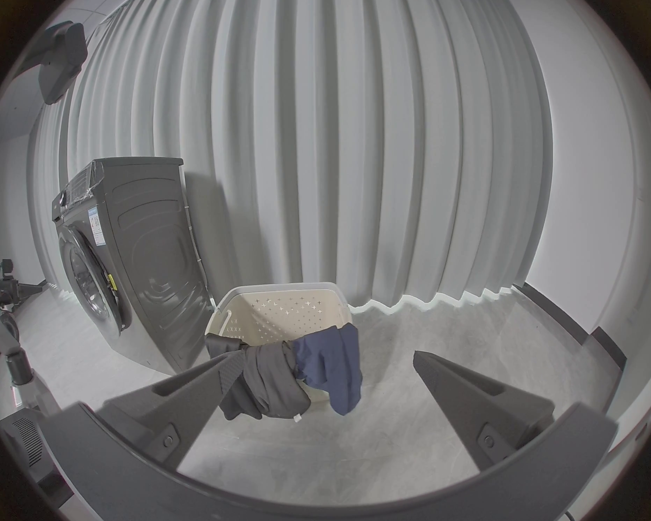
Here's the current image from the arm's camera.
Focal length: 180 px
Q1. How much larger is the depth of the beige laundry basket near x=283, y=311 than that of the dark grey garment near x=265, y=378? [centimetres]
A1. around 27.2 cm

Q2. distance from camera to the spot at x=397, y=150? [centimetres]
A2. around 71.1 cm

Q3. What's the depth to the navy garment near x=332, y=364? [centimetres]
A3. around 36.5 cm

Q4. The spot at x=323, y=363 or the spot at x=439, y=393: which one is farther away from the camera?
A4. the spot at x=323, y=363

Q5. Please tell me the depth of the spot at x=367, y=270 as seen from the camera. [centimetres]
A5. around 94.0 cm

